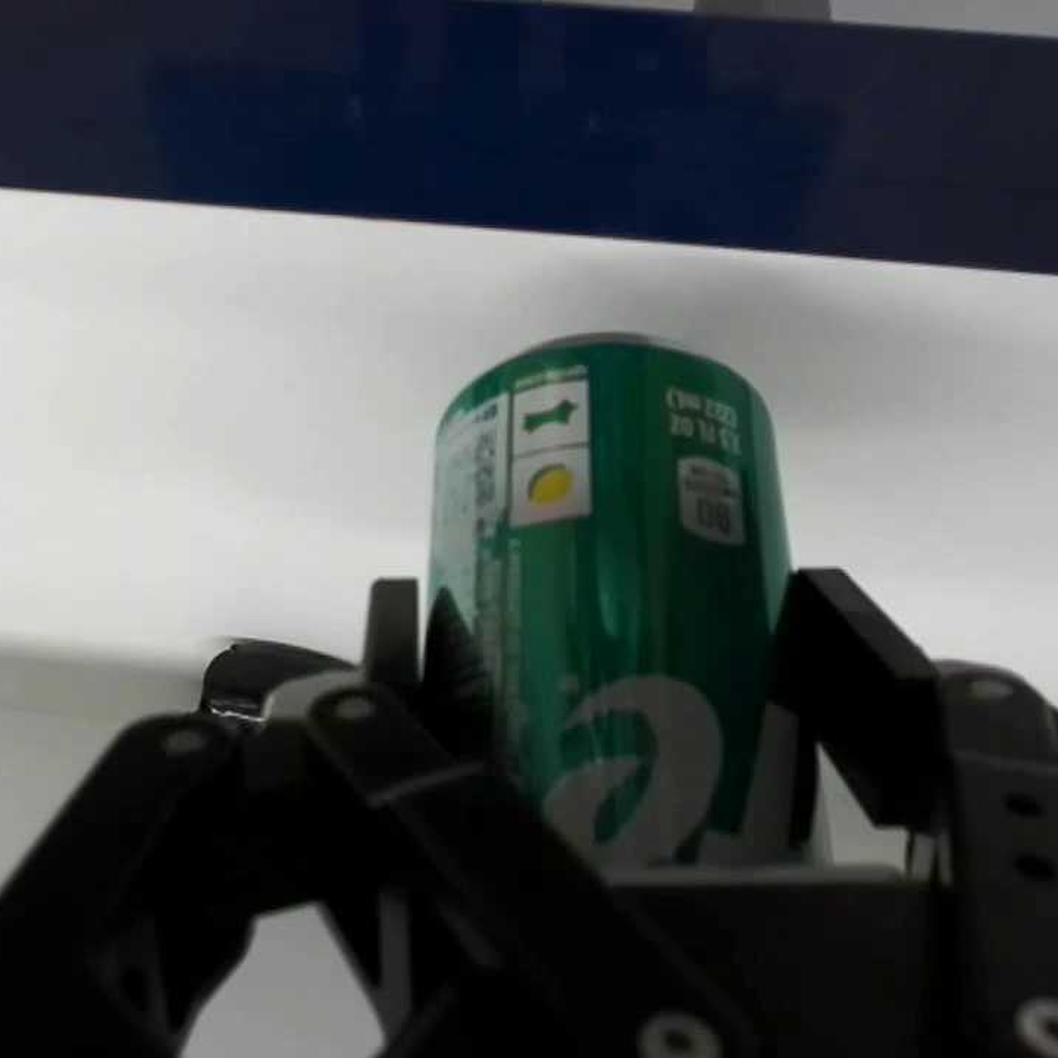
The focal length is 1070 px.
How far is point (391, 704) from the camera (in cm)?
12.2
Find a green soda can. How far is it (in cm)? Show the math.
Location: (629, 484)
Edge pixels: (453, 601), (781, 601)
Size in pixels = 781 - 453 = 328 px
Actual size ~ 4.5 cm
Distance = focal length * actual size / size in pixels = 1070 * 4.5 / 328 = 14.7 cm
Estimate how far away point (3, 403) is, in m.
0.282
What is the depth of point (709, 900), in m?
0.094
